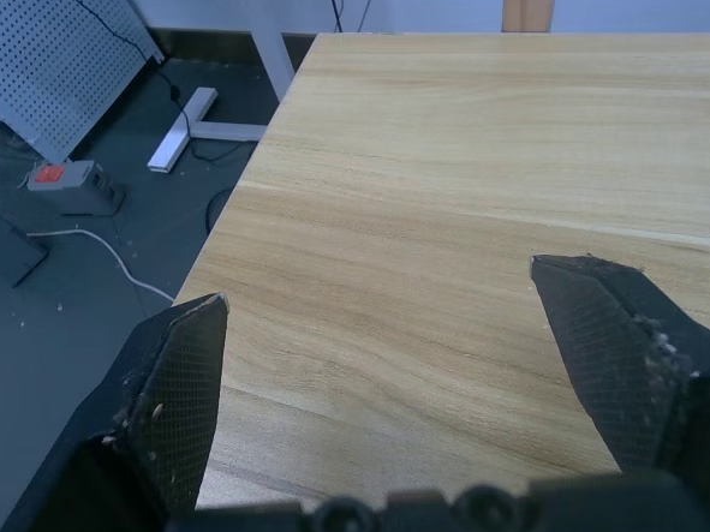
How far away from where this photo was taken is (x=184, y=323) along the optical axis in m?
0.083

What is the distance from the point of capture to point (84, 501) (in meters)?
0.063

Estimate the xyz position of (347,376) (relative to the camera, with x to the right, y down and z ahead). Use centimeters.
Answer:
(-0.2, 3.8, 16.5)

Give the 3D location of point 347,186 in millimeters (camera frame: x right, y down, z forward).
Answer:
(-3, -37, 222)

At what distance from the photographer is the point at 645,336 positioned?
6.7cm

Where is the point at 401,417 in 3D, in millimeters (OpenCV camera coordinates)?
(15, 48, 153)

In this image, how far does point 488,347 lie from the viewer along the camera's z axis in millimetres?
159

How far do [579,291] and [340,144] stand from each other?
0.565ft

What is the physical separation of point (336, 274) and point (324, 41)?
0.540 feet

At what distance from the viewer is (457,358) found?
6.31 inches

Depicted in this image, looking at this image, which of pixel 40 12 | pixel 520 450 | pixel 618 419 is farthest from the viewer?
pixel 40 12

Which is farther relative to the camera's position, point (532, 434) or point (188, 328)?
point (532, 434)

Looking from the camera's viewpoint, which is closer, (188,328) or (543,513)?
(543,513)

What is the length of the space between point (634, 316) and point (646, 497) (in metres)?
0.026

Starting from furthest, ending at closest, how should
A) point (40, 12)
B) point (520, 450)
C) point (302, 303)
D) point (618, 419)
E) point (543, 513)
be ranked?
point (40, 12) > point (302, 303) > point (520, 450) > point (618, 419) > point (543, 513)

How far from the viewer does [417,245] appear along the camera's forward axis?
0.633ft

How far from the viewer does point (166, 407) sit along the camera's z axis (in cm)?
7.0

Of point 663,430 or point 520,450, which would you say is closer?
point 663,430

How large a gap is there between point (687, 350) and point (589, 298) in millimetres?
20

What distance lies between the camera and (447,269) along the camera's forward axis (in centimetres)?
18.2

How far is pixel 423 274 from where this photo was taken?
0.603 ft

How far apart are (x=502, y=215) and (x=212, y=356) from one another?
0.436 feet
